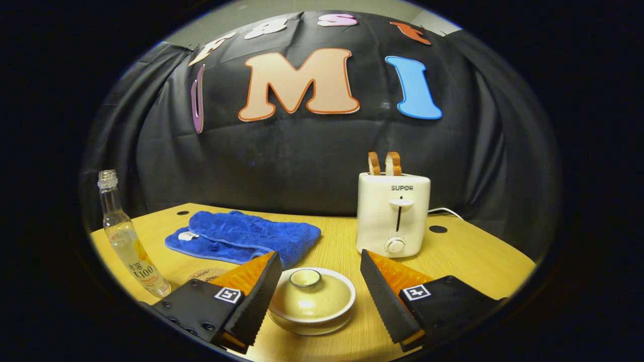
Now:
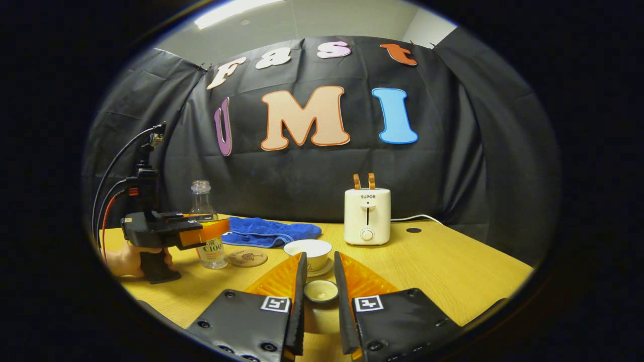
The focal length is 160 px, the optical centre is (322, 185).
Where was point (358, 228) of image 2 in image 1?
[382, 235]
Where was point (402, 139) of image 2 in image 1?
[425, 113]
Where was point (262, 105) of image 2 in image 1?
[245, 70]
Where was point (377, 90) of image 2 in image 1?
[391, 58]
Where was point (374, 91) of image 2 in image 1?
[388, 59]
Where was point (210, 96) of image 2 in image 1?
[190, 72]
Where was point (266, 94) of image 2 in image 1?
[252, 57]
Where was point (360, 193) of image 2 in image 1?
[388, 182]
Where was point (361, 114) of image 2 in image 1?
[373, 80]
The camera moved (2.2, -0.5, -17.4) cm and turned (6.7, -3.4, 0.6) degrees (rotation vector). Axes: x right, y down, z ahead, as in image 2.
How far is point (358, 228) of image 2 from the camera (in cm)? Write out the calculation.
Match in image 1: (382, 235)
Lens distortion: too large to triangulate
Depth ≈ 40.2 cm
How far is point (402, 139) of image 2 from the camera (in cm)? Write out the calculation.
Match in image 1: (425, 113)
Lens distortion: too large to triangulate
Depth ≈ 56.9 cm
